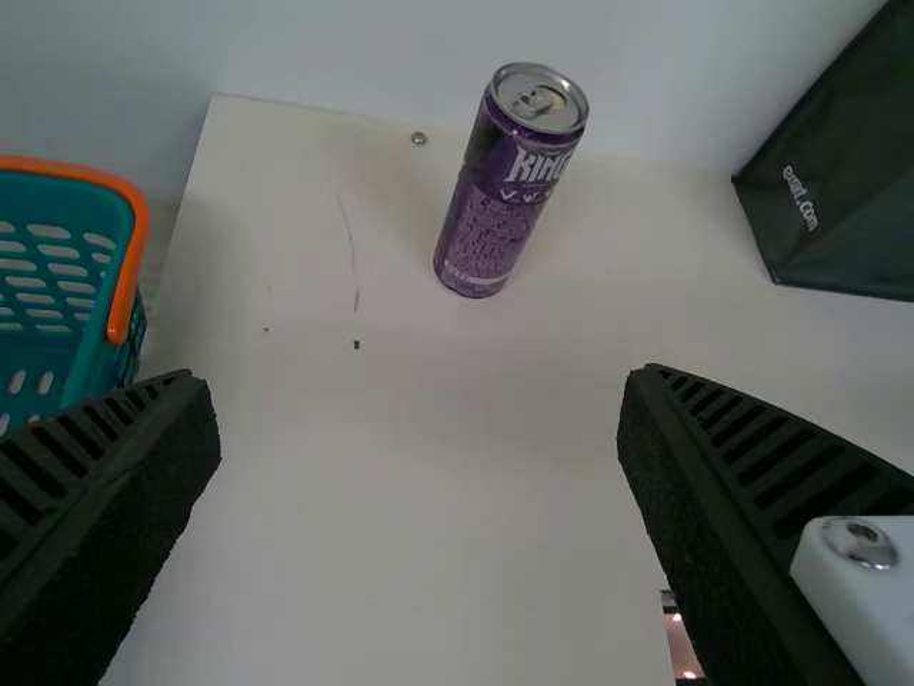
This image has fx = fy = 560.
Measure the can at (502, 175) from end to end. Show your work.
True size: about 15.3 cm
Opposite edges: (447, 286), (555, 70)
Size in the image = sqrt((555 - 447)^2 + (286 - 70)^2) = 241 px
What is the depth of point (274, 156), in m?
0.43
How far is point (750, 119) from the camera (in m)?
0.49
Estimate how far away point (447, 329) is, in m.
0.38
